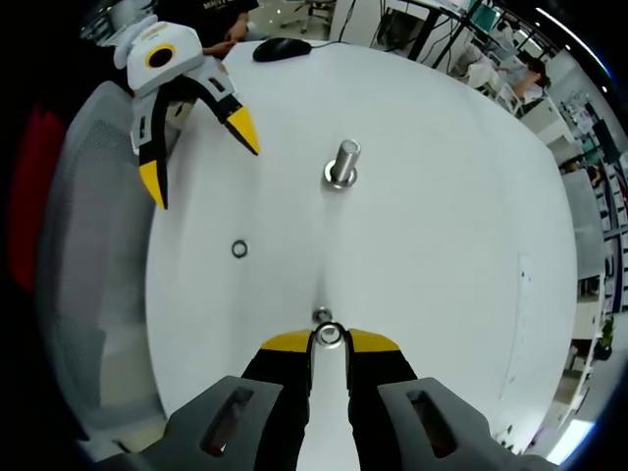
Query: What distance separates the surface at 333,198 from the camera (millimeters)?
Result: Approximately 225mm
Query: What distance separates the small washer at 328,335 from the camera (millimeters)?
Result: Approximately 130mm
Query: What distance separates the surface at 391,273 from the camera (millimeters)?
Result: Approximately 217mm
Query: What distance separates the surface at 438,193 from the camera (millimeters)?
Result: Approximately 243mm
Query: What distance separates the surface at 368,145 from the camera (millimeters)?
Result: Approximately 244mm
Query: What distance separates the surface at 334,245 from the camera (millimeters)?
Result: Approximately 216mm
